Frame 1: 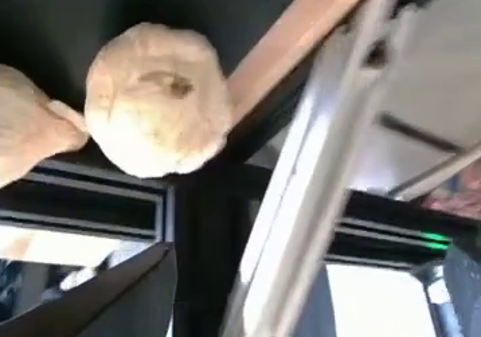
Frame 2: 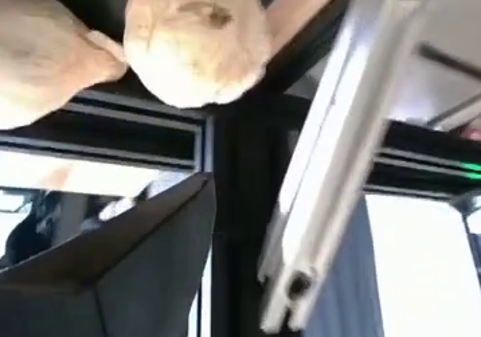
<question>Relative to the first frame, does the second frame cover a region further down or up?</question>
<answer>down</answer>
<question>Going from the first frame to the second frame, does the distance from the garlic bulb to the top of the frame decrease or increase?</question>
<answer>decrease</answer>
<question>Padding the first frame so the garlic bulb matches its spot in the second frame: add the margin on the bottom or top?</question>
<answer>bottom</answer>
